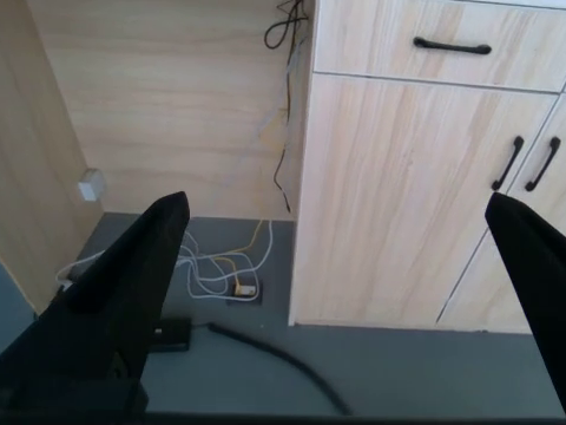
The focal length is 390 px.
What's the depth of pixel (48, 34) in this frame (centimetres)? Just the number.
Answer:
113.5
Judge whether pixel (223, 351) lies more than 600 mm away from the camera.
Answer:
Yes
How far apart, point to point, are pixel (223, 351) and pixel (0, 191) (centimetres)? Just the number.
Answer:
72.5
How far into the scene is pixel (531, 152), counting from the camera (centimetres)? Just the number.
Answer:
75.1
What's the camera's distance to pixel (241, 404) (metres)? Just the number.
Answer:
1.067
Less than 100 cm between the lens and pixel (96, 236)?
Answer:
No
